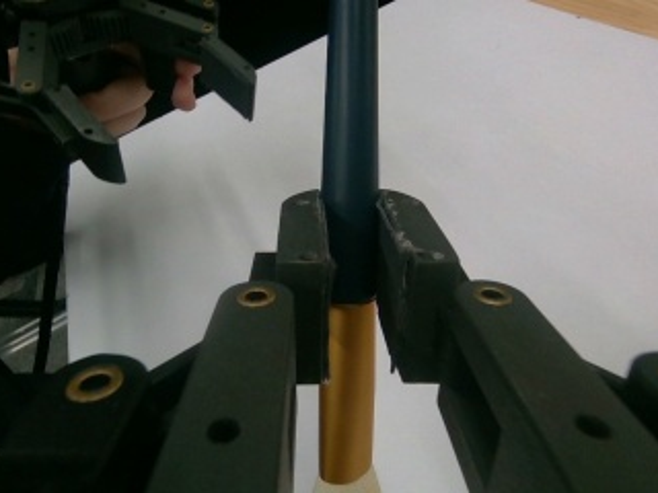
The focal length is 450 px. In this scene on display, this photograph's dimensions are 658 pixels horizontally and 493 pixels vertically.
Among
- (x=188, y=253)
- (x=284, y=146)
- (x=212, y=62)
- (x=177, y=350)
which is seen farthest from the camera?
(x=284, y=146)

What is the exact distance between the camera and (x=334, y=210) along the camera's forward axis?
10.3 centimetres

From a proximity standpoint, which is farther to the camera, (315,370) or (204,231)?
(204,231)

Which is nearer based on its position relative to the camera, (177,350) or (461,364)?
(461,364)

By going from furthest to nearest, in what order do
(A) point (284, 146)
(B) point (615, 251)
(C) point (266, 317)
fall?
(A) point (284, 146) > (B) point (615, 251) > (C) point (266, 317)

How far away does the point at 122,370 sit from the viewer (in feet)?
0.20

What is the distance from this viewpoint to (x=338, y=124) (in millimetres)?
107

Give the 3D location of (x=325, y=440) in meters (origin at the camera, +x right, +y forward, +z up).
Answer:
(-0.001, 0.099, -0.043)

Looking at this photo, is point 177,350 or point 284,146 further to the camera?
point 284,146

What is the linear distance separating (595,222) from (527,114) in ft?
0.38

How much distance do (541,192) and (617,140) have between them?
0.216 ft

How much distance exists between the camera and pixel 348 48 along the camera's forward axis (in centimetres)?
11.1

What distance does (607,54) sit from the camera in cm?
35.3

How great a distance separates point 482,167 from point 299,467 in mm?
223

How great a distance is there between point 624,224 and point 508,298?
0.735ft

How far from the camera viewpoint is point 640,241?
241 millimetres

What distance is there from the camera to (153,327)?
0.30 m

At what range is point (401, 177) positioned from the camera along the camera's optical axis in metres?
0.33

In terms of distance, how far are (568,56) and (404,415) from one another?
0.32 meters

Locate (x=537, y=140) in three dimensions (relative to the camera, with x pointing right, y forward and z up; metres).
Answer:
(0.146, 0.313, 0.074)

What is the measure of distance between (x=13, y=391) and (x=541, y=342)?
0.38 meters

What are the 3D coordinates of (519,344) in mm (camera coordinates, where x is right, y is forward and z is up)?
(27, 63, -14)

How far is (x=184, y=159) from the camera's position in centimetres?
42.1
